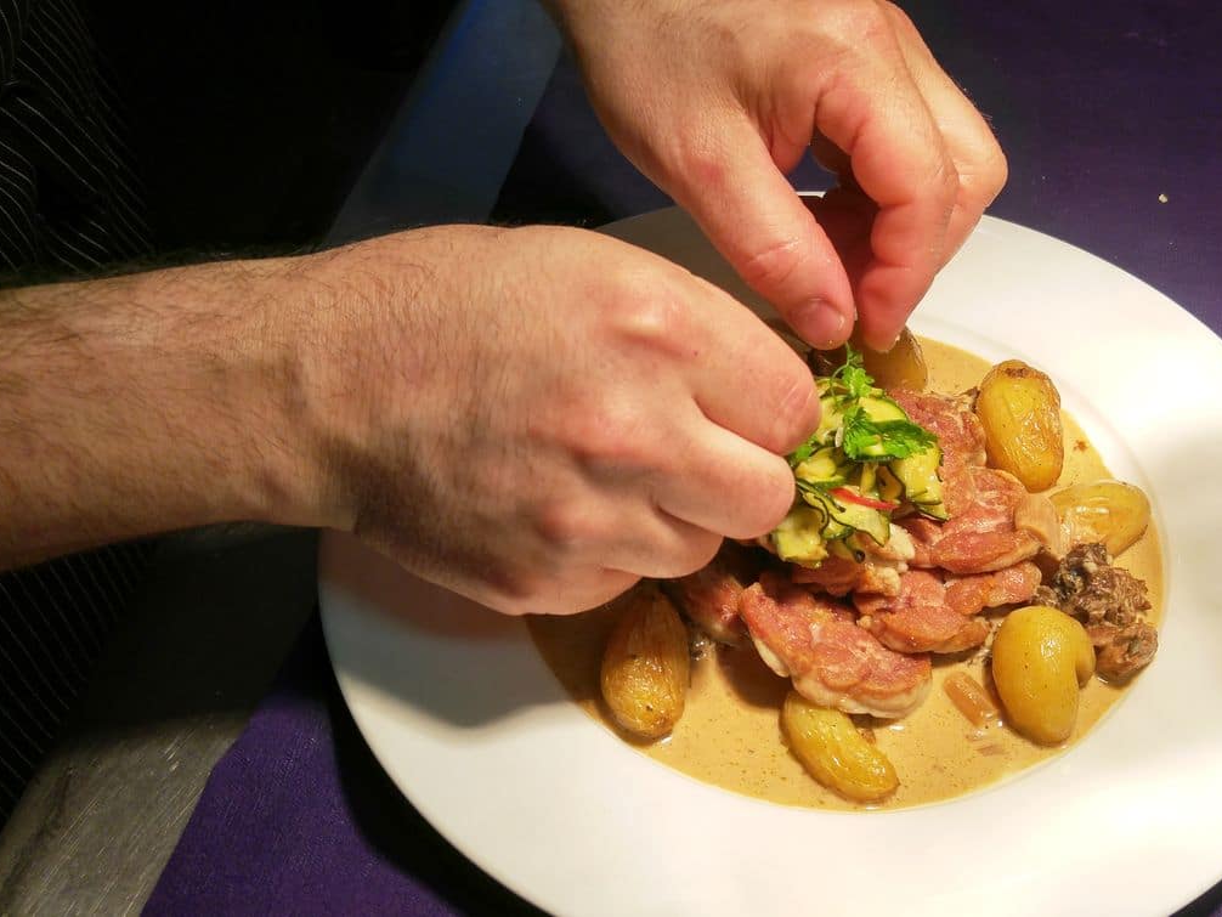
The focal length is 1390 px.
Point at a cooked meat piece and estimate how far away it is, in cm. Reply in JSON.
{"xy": [831, 651], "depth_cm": 35.4}
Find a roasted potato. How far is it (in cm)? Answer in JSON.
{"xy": [645, 664], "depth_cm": 35.4}
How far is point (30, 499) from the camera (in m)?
0.321
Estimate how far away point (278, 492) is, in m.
0.324
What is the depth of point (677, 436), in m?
0.305
